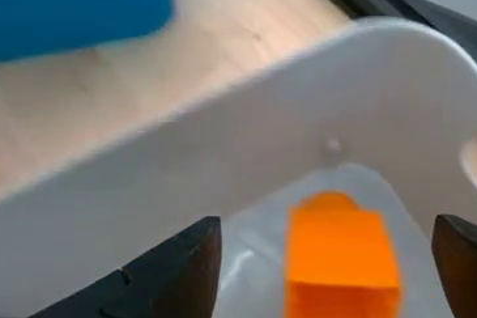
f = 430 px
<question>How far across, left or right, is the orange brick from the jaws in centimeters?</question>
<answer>right 0.5</answer>
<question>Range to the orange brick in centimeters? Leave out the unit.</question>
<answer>11.4</answer>
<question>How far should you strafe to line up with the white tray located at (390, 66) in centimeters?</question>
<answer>right 2.1</answer>
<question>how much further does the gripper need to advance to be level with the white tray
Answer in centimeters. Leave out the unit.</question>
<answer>3.3</answer>
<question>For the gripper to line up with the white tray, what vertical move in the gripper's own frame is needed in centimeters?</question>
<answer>up 3.7</answer>
